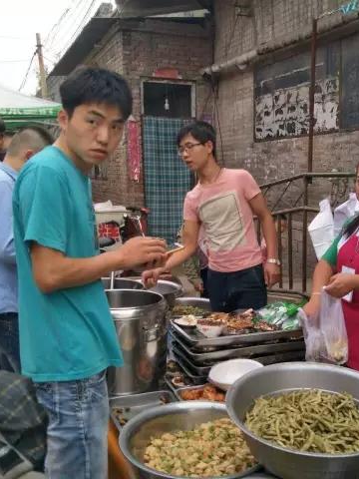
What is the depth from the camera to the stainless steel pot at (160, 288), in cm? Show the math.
Opposite edges: (135, 279), (173, 305)
Real span parallel to the image plane: about 32.3 cm
Span in the image = sqrt((173 - 135)^2 + (305 - 279)^2) = 46 px
Focal length: about 470 px
Distance = focal length * real span / span in the image = 470 * 32.3 / 46 = 330.0 cm
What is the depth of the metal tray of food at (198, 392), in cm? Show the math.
Opposite edges: (176, 391), (225, 393)
Real span parallel to the image plane: about 24.4 cm
Span in the image = sqrt((225 - 176)^2 + (393 - 391)^2) = 49 px
Distance = focal length * real span / span in the image = 470 * 24.4 / 49 = 234.0 cm
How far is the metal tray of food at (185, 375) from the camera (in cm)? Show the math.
Opposite edges: (166, 377), (206, 377)
Real span parallel to the image plane: about 21.2 cm
Span in the image = 206 - 166 = 40 px
Distance = focal length * real span / span in the image = 470 * 21.2 / 40 = 249.1 cm
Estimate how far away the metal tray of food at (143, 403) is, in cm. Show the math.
Opposite edges: (112, 423), (170, 391)
Real span parallel to the image plane: about 31.7 cm
Span in the image = sqrt((170 - 112)^2 + (423 - 391)^2) = 66 px
Distance = focal length * real span / span in the image = 470 * 31.7 / 66 = 225.7 cm
